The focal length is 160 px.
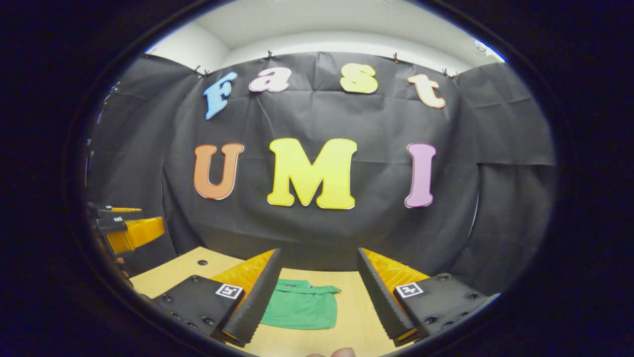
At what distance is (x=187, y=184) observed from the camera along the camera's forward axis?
640mm

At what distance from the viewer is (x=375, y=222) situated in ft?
1.956

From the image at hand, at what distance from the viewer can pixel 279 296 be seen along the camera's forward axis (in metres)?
0.418

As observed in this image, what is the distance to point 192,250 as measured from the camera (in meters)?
0.650

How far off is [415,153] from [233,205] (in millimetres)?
859

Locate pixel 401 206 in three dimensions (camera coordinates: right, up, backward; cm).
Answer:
(35.2, -11.4, -59.4)

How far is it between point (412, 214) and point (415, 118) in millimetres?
533

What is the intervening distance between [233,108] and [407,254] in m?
1.209

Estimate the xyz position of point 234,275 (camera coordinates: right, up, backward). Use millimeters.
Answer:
(-57, -72, -79)

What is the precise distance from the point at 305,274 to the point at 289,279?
8.5 centimetres

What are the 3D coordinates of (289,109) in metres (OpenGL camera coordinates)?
(-0.129, 0.373, -0.642)

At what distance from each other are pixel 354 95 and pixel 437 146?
0.495 metres

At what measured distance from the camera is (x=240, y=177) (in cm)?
63.8

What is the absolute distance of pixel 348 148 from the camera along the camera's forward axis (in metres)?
0.628

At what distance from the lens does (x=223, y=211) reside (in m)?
0.630

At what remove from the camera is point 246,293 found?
6.1 cm

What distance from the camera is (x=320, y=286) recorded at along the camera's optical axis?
1.669 feet

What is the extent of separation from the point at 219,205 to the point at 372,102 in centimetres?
91.3
